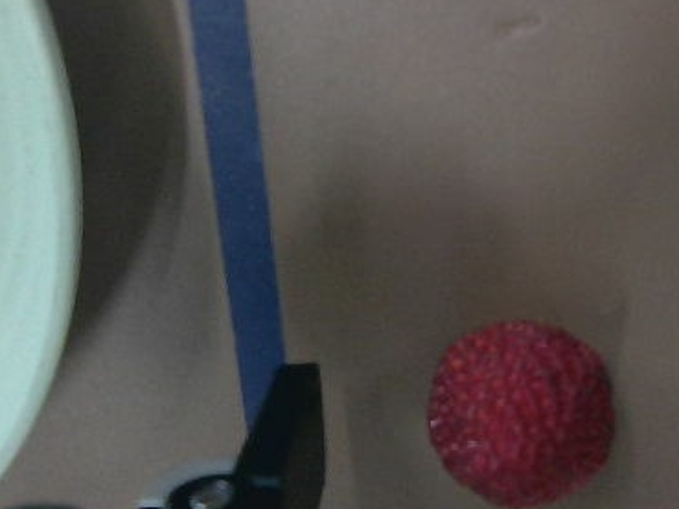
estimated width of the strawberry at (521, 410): 1.3 inches.
